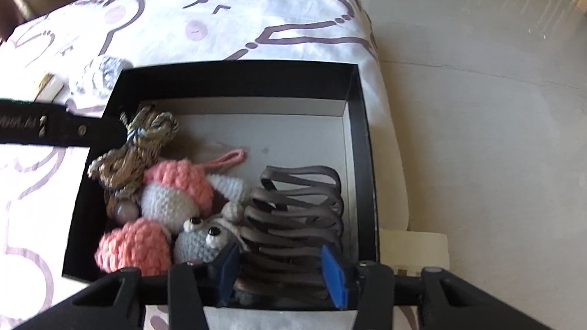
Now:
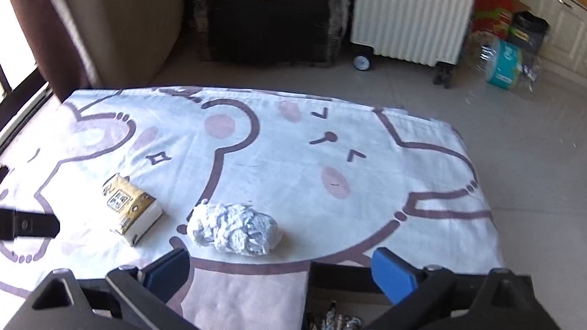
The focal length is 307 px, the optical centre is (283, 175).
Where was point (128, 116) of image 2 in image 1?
[50, 31]
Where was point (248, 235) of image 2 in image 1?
[104, 74]
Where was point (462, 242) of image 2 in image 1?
hidden
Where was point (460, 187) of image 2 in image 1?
[326, 19]
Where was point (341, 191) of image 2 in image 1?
[199, 35]
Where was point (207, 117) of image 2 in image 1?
[106, 11]
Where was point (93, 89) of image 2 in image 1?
[27, 22]
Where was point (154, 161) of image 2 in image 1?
[64, 54]
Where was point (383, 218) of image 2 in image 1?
[234, 49]
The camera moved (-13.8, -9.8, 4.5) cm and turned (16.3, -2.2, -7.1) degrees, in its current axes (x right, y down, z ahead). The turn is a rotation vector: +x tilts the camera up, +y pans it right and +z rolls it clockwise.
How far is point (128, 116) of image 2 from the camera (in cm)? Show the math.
In image 1: (50, 31)
Lens distortion: too large to triangulate
Depth ≈ 42.5 cm
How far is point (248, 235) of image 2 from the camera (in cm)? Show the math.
In image 1: (104, 74)
Lens distortion: too large to triangulate
Depth ≈ 25.5 cm
